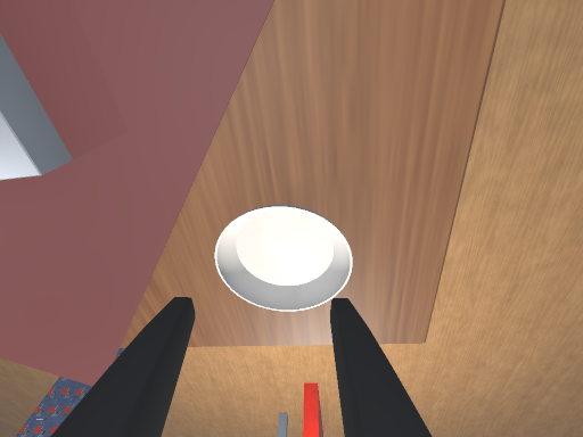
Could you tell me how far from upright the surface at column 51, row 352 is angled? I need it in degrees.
90°.
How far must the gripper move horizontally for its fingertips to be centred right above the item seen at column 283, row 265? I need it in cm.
0.7 centimetres.
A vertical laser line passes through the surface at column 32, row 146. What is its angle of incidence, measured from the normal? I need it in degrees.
90°.
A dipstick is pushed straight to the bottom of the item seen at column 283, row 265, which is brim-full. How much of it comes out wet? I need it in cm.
1.2 centimetres.
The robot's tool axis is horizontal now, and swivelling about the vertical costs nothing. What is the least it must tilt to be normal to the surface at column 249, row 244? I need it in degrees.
90°.
